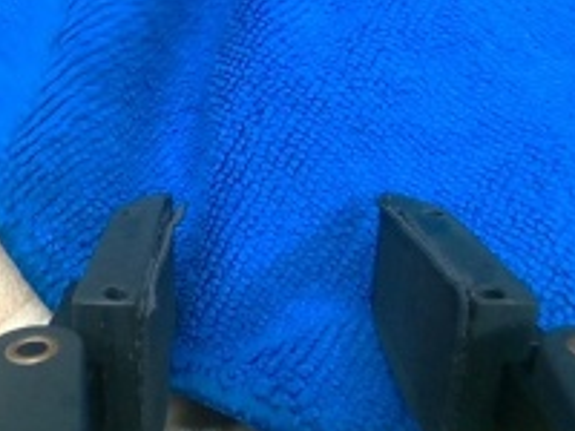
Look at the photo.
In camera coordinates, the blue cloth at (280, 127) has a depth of 4.3 inches.
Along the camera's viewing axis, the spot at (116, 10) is 4.4 inches out.
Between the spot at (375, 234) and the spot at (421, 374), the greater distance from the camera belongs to the spot at (375, 234).
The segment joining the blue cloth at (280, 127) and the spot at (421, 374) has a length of 1.9 inches.
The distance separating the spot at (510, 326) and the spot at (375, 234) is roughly 1.4 inches.
